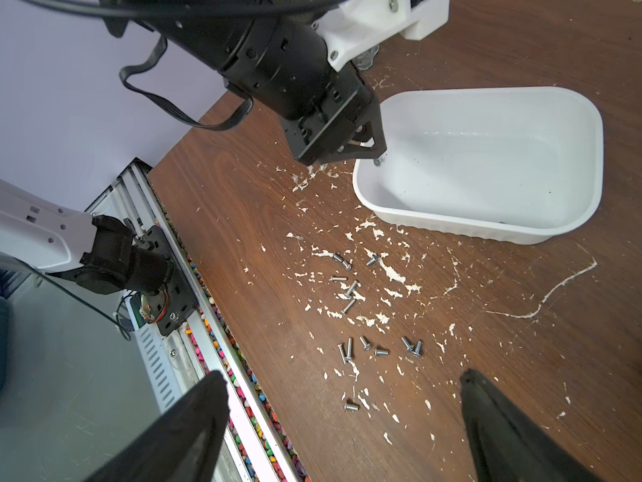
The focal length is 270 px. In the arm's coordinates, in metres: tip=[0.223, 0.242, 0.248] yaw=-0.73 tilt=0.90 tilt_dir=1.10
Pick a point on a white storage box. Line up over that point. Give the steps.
White storage box: at (490, 168)
Going straight down, the gripper lands at: (406, 367)
Gap right in the image ≈ 0.124 m
Gap up in the image ≈ 0.220 m
Image right, in the arm's axes = (cos(yaw), sin(yaw)) = (cos(-0.73), sin(-0.73)) = (0.745, -0.667)
Image up, in the arm's axes = (-sin(yaw), cos(yaw)) = (0.667, 0.745)
Move = gap right * image right + gap up * image up = 0.124 * (0.745, -0.667) + 0.220 * (0.667, 0.745) = (0.239, 0.081) m
Target = tip + move = (0.223, 0.242) + (0.239, 0.081) = (0.462, 0.323) m
Length of the move = sqrt(0.239^2 + 0.081^2) = 0.252 m
Lined up to begin with (within 0.02 m)? 0.252 >= 0.02, so no
